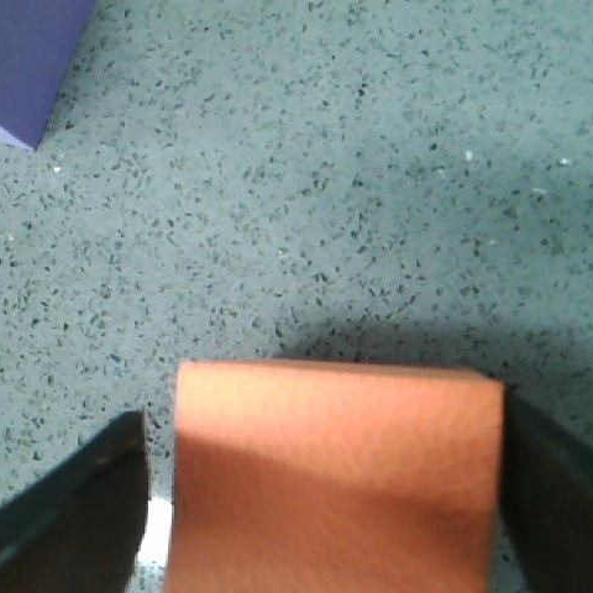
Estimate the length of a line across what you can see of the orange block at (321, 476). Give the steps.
True span ≈ 5.8 cm
Endpoints: (176, 476), (497, 476)
Apparent span = 497 − 176 = 321 px
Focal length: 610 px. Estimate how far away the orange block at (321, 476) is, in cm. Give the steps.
Distance = focal length × true span ÷ apparent span = 610 × 5.8 ÷ 321 = 11.0 cm
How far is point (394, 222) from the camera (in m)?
0.185
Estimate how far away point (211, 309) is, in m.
0.187
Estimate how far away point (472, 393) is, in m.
0.106
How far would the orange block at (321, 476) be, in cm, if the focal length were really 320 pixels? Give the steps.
Distance = focal length × true span ÷ apparent span = 320 × 5.8 ÷ 321 = 5.8 cm
